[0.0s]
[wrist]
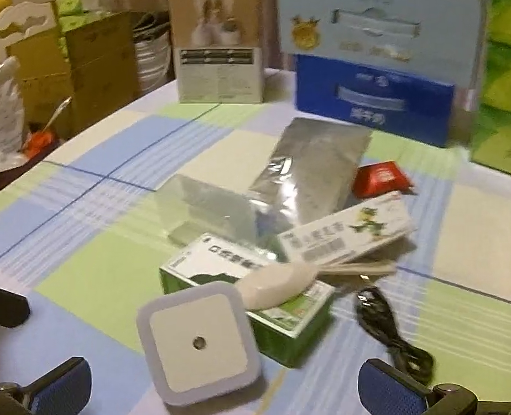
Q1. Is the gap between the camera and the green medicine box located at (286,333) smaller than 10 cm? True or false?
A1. False

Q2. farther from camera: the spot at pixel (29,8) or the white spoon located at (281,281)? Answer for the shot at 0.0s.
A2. spot at pixel (29,8)

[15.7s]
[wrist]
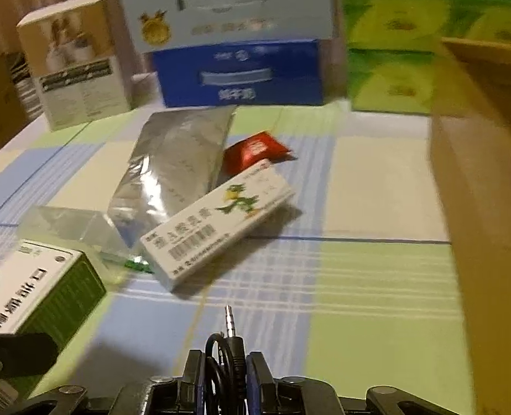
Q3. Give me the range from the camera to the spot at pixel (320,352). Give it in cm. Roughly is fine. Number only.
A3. 24

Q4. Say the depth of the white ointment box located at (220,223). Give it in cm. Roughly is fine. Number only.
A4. 31

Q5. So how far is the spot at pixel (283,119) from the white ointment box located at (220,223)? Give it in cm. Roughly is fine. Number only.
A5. 25

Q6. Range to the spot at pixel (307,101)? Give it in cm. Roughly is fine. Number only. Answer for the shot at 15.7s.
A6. 53

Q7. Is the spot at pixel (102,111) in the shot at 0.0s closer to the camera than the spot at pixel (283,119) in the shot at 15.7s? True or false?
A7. False

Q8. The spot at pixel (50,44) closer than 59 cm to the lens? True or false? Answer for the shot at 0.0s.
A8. False

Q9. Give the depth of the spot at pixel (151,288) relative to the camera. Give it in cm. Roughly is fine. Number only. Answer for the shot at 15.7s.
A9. 30

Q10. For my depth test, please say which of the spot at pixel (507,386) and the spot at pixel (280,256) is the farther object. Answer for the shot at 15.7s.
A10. spot at pixel (280,256)

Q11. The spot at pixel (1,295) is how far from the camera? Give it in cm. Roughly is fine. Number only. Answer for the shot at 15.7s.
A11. 17

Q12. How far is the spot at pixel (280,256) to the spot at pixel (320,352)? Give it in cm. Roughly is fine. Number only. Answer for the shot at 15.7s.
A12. 9

